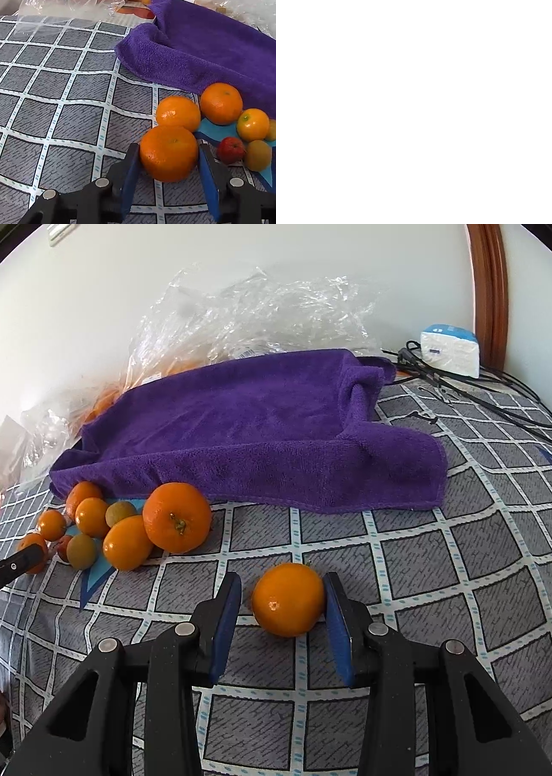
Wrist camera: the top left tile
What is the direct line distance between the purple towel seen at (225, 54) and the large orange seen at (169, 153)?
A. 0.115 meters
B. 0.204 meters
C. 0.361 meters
B
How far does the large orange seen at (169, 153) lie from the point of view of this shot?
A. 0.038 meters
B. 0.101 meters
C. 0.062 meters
B
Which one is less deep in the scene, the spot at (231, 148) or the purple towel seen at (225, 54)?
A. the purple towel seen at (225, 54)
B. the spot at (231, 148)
B
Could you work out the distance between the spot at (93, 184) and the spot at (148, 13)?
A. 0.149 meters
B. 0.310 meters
B
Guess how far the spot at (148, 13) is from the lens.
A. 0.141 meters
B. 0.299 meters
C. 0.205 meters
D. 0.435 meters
B
